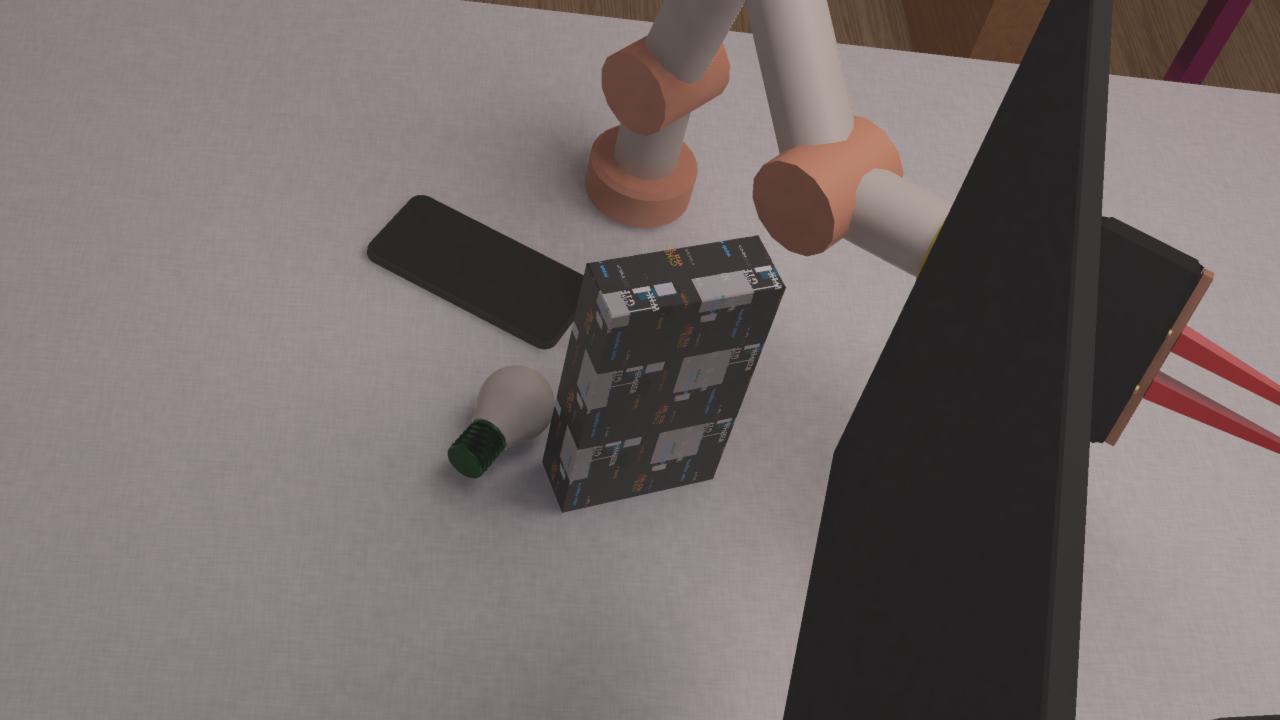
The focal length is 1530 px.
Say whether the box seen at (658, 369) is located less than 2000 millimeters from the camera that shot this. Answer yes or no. yes
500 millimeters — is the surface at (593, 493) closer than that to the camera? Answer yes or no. no
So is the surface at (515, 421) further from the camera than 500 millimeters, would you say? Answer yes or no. yes
